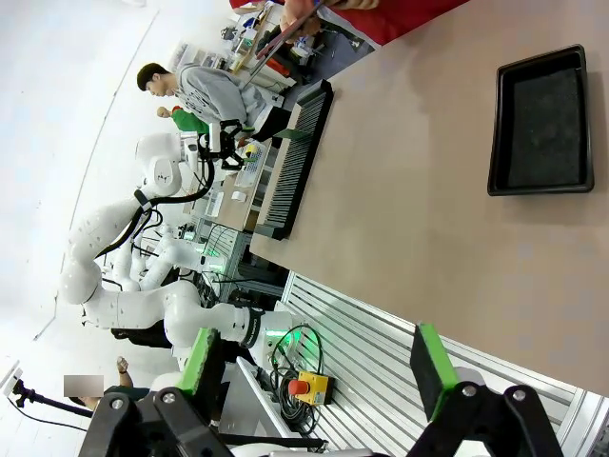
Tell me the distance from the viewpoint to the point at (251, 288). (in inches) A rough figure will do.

Its depth is about 85 inches.

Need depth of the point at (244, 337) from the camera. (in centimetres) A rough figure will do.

Approximately 100 centimetres.

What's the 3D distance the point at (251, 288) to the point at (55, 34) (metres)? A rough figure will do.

5.09 metres

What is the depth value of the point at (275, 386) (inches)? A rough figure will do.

40 inches from the camera.

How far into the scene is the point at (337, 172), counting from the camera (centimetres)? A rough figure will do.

It's 79 centimetres away.

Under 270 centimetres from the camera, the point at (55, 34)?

no

